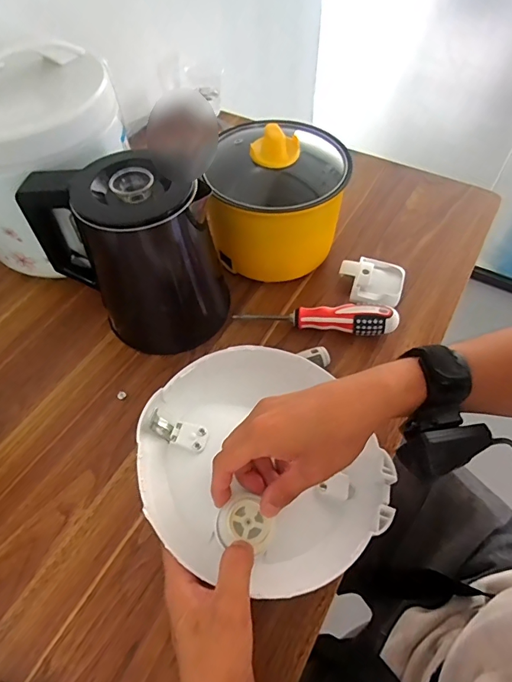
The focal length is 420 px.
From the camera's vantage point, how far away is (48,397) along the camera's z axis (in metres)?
0.457

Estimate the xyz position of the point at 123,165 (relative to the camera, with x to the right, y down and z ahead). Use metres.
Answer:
(-0.122, -0.161, 0.384)

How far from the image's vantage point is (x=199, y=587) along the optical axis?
0.292 m

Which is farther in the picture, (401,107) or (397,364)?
(401,107)

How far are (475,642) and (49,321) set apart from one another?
0.534m

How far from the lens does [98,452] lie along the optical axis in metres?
0.416

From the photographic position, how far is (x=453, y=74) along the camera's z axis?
1204 millimetres

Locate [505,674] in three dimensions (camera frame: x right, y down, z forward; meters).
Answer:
(0.174, 0.232, 0.291)

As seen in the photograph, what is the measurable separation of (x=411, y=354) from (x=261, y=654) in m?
0.256

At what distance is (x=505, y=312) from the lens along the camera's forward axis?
1.444 metres

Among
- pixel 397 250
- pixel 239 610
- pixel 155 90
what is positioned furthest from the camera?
pixel 155 90

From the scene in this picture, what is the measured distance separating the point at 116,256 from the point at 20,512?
0.255 metres

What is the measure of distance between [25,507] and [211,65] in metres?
1.139

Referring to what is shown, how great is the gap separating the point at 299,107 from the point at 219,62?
0.324m

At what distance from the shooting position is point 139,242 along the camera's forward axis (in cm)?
39.1

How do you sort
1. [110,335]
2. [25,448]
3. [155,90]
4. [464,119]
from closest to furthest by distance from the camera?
[25,448] < [110,335] < [155,90] < [464,119]

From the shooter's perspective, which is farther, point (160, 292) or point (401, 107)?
point (401, 107)

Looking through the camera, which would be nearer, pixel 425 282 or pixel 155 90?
pixel 425 282

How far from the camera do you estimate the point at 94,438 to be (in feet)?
1.393

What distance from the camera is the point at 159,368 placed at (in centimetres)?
46.4

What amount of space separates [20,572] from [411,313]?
478mm

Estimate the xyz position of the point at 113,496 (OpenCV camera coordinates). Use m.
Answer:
(-0.134, 0.146, 0.394)

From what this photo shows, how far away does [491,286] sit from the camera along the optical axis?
1465mm
